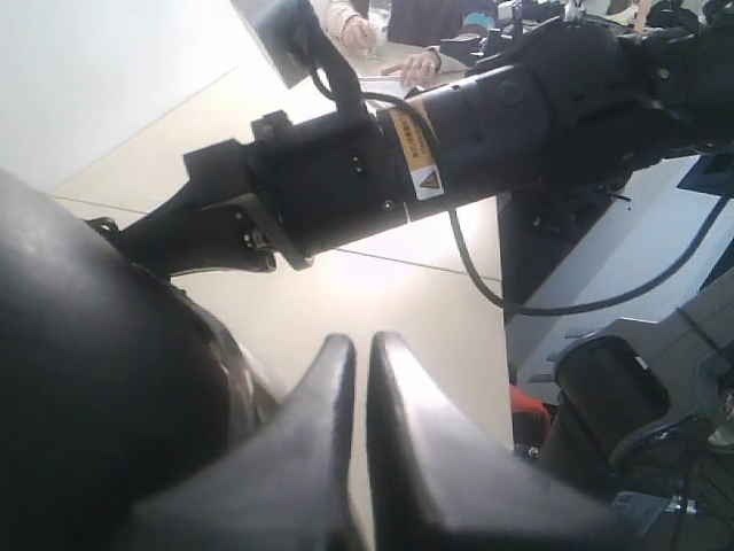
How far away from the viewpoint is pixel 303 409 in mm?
84

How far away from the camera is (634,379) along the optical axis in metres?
0.387

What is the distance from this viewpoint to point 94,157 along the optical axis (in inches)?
37.72

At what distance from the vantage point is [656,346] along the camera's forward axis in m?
0.390

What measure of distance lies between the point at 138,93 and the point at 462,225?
0.640 metres

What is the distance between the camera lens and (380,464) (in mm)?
96

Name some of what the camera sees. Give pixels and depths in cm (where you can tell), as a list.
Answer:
- dark chair (609, 392): 39.5 cm
- shell (93, 379)

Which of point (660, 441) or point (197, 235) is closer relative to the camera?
point (197, 235)

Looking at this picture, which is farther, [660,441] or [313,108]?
[313,108]

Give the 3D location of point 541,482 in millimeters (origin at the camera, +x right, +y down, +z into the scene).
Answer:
(20, 26, 65)

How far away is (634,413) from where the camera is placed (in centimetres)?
37.3

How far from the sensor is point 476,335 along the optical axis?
2.208 feet

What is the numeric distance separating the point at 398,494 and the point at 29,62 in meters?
0.871

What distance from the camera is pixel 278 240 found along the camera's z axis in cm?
26.1

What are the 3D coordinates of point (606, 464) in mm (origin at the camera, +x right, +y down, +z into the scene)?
(168, 149, 397)

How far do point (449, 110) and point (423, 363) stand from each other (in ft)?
1.375

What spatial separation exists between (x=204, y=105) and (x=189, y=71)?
10.1cm

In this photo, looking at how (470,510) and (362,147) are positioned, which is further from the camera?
(362,147)
